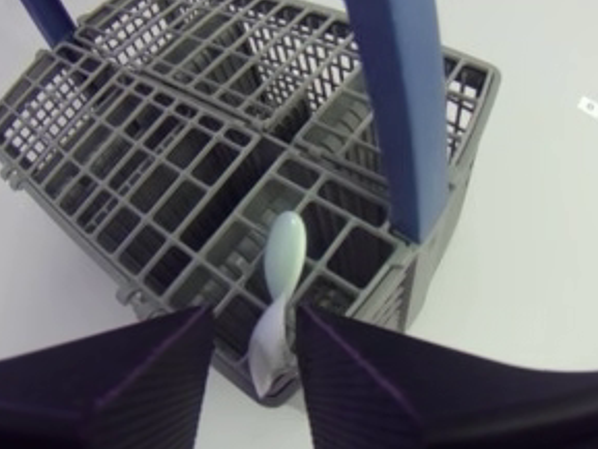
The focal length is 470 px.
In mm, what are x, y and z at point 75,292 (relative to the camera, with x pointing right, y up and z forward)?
(-150, -48, 291)

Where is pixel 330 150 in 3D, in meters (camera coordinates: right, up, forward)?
(0.011, 0.026, 0.161)

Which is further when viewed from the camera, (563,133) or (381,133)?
(563,133)

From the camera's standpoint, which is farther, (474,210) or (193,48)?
(474,210)

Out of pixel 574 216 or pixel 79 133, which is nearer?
pixel 79 133

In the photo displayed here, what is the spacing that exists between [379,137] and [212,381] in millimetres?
189

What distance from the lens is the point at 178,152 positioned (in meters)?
0.176

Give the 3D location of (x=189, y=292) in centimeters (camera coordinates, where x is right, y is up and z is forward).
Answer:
(-3.4, -2.2, 14.5)

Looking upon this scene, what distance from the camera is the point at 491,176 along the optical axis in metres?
0.277

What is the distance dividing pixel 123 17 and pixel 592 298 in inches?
12.18

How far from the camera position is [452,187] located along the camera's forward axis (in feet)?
0.484

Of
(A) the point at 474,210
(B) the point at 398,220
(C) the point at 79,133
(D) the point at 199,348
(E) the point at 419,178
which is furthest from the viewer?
(A) the point at 474,210

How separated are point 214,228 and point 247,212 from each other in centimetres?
1.8

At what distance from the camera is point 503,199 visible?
269mm

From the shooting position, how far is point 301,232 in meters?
0.115

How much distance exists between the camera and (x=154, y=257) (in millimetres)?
152

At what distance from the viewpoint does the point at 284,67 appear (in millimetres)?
190

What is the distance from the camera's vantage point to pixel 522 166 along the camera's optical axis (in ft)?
0.906

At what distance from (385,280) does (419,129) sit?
0.166ft

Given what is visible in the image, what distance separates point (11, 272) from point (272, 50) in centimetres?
26.1

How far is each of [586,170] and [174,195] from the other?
255mm

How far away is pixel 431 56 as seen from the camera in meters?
0.091

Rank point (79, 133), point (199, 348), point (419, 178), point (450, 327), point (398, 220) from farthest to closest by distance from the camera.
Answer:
point (450, 327) → point (79, 133) → point (398, 220) → point (419, 178) → point (199, 348)
